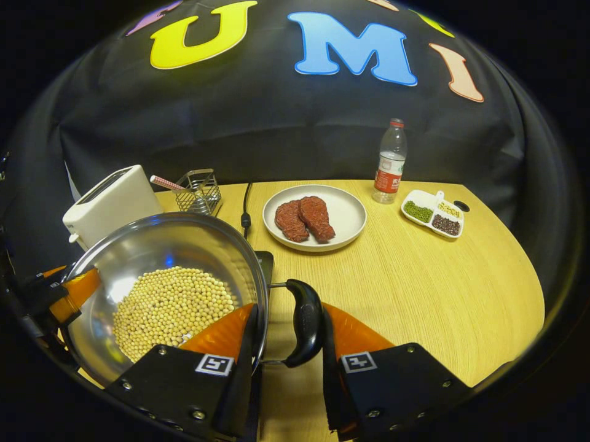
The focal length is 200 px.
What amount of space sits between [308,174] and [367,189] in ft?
0.578

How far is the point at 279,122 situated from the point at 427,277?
0.522 metres

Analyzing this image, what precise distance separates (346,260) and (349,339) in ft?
0.816

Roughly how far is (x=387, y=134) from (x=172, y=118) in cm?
55.9

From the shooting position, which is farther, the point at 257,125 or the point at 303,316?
the point at 257,125

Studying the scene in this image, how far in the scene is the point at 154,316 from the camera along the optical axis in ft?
0.507

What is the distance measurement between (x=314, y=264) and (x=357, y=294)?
0.092 meters

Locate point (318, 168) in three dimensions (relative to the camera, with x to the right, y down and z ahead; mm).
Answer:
(68, -172, 549)

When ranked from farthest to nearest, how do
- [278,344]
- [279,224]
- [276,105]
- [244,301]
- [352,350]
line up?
[276,105]
[279,224]
[278,344]
[244,301]
[352,350]

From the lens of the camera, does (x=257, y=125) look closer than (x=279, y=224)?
No

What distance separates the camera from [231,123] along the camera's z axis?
46.0 cm

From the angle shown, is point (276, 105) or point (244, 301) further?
point (276, 105)

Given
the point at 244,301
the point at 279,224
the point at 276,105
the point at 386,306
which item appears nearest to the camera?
the point at 244,301

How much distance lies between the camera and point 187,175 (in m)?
0.404

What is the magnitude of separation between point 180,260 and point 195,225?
0.214 feet

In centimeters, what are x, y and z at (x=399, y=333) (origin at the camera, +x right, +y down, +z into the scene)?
(14.8, 17.3, 20.3)

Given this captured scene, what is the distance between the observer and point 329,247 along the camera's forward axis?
31.7 cm

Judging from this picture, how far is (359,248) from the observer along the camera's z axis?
0.345 metres

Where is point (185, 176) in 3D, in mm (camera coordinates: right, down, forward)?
(-250, -119, 393)

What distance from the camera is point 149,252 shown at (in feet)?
0.674

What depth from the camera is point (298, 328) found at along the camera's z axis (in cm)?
10.7

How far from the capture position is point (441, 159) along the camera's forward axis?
48.5 cm

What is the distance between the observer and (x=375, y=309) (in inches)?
9.53
